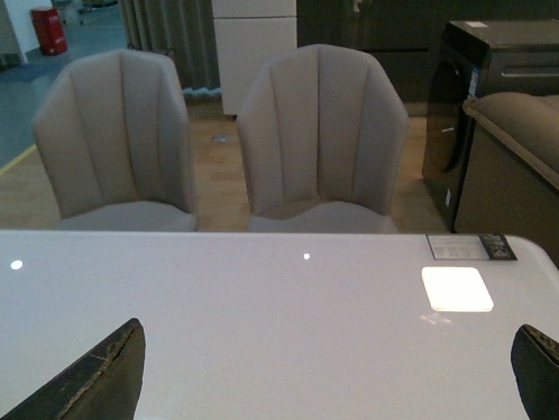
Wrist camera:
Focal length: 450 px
Point (174,121) vs the glossy white table seen at (326,334), which is nearer the lens?
[A] point (174,121)
[B] the glossy white table seen at (326,334)
Answer: [B]
How far back from the lens is point (512,249)?
[A] 29.0 inches
[B] 58.9 inches
[C] 41.4 inches
Answer: [A]
What is the distance between the camera and point (236,315)?
[A] 17.1 inches
[B] 34.9 inches
[C] 24.5 inches
[D] 12.0 inches
Answer: [C]
